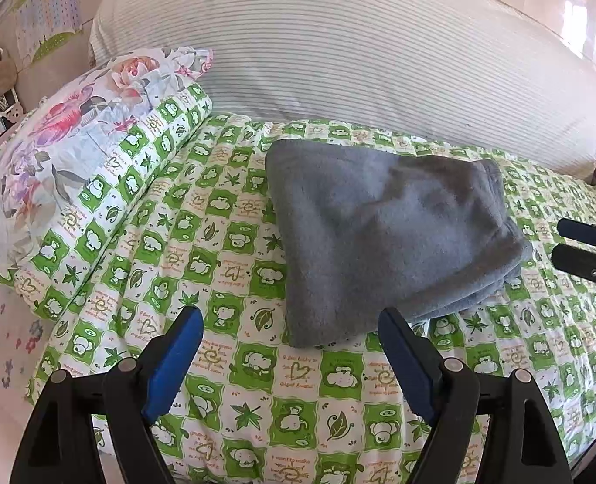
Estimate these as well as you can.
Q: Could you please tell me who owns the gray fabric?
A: I'm sorry, but the photo can't tell me who owns it.
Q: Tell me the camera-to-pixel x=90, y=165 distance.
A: 22.6 centimeters
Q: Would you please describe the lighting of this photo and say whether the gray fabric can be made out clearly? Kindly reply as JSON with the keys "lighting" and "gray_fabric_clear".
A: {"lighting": "bright", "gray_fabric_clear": true}
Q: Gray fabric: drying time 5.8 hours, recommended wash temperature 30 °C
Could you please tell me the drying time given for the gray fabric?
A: The drying time given for the gray fabric is 5.8 hours.
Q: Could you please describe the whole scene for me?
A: A folded piece of gray fabric lies on a surface covered with green and white cloth printed with cartoon animals and leaves. A floral pillow or cushion is at the left, and pale striped fabric runs along the back. Dark gripper fingers reach in from the lower edge, and more dark gripper parts show at the right edge.
